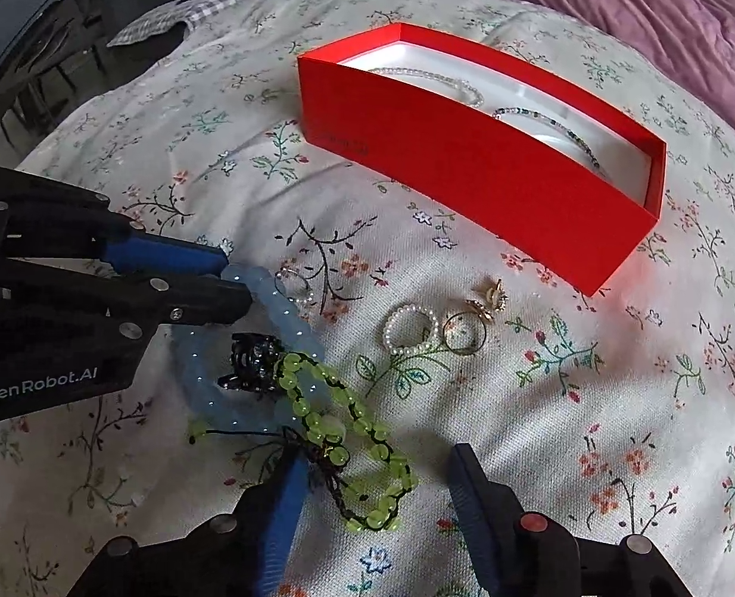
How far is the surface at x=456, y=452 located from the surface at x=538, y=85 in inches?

About 7.9 inches, straight-line.

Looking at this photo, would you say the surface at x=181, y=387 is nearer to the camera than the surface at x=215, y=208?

Yes

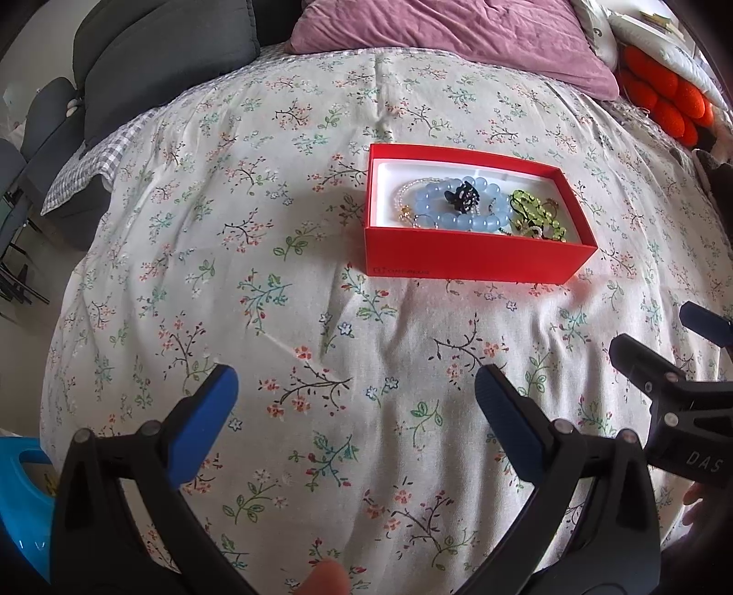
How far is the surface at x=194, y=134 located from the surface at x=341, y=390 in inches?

About 17.6 inches, straight-line.

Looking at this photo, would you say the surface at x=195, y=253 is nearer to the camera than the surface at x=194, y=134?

Yes

